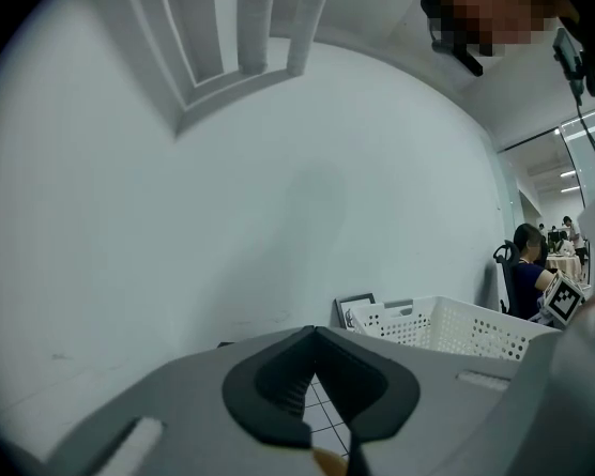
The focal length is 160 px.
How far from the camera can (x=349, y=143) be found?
0.63 metres

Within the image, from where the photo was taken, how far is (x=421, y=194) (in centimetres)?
64.9

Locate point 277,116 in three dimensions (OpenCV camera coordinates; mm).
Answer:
(-92, -518, 606)

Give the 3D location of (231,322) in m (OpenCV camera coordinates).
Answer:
(-0.225, 0.279, 0.484)

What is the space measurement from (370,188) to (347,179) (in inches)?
4.26

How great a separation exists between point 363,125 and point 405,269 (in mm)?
693

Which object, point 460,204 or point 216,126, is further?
point 460,204

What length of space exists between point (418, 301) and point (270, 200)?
1.780 ft

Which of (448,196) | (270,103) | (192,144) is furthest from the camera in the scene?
(448,196)

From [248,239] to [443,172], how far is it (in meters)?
1.10

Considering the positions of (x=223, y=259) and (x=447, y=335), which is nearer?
(x=447, y=335)

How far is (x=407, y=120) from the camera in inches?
28.13

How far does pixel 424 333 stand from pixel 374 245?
354 mm

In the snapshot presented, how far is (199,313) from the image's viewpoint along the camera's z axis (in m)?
0.47

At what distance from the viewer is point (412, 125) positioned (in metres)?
0.71

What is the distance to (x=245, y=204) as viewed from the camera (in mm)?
543

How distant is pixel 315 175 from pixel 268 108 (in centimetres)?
38.6

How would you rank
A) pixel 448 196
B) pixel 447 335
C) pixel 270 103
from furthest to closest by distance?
pixel 448 196, pixel 270 103, pixel 447 335

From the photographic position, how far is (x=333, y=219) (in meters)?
0.57

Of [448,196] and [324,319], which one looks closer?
[324,319]

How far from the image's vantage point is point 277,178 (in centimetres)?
56.8

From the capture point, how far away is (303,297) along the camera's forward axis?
0.52 metres

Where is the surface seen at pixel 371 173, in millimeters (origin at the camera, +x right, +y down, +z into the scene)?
(309, -278, 622)
